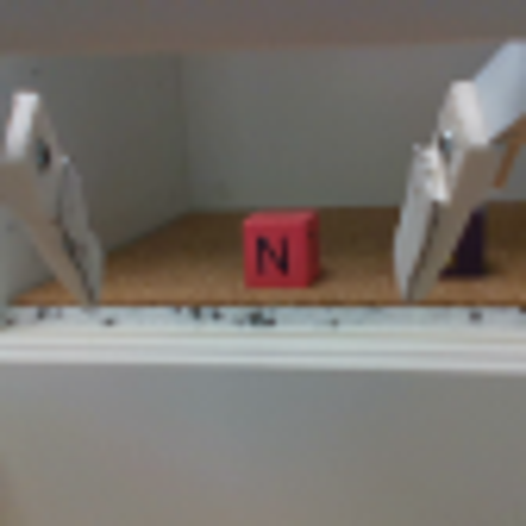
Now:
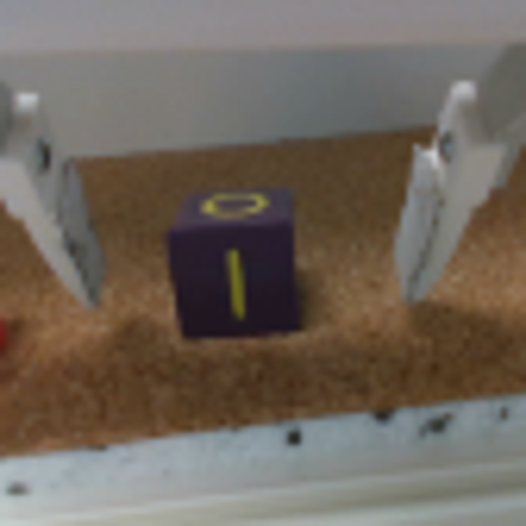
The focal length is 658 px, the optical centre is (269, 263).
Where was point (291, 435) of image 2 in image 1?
[474, 314]
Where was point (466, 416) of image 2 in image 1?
out of view
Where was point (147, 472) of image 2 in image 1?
[399, 324]
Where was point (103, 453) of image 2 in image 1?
[379, 311]
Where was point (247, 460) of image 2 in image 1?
[450, 325]
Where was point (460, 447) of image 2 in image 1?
out of view
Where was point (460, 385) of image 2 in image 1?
out of view
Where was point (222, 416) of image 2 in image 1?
[439, 301]
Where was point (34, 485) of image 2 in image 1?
[345, 322]
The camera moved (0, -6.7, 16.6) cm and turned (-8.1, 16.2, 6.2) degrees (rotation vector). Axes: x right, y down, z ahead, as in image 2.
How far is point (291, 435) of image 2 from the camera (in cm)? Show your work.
Same point in image 1: (474, 314)
Lens distortion: small
With the camera's turn undone = (474, 314) rotated by (8.1, -16.2, -6.2) degrees = (281, 209)
Shift in y = 209 - 435 = -226 px
Pixels from centre = 209 - 263 = -54 px
Depth = (focal length × move down - pixels from centre × move ahead) / shift = (658 × (-6.7) - (-54) × 16.6) / (-226) = (-4408.6 - (-896.4)) / (-226) = -3512.2 / (-226) = 15.5 cm
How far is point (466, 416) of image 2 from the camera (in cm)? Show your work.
Same point in image 1: out of view, so can't triangulate
Estimated depth ≈ 15.7 cm
